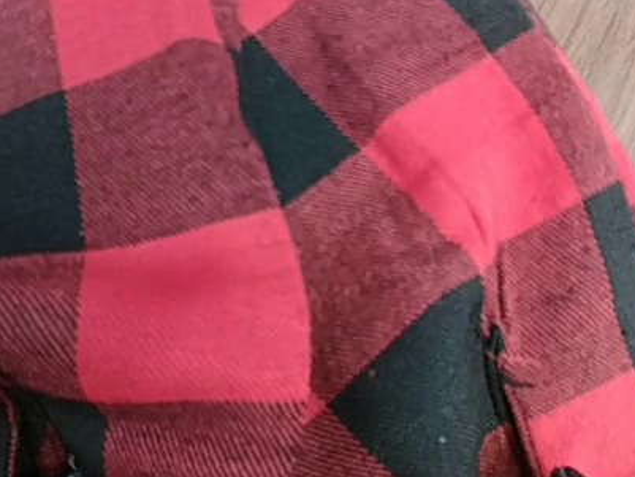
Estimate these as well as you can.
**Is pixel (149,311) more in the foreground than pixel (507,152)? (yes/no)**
yes

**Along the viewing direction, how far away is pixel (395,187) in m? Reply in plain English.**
Estimated at 0.100 meters.

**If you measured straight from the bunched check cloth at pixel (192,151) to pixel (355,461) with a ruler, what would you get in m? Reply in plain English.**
Around 0.061 meters.

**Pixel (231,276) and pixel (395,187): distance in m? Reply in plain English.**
About 0.035 meters apart.

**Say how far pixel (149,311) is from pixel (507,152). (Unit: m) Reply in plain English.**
Roughly 0.076 meters in a straight line.

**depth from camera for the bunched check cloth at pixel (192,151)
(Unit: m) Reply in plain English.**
Somewhere near 0.094 meters.

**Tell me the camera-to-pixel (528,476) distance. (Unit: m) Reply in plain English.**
I'd say 0.090 meters.

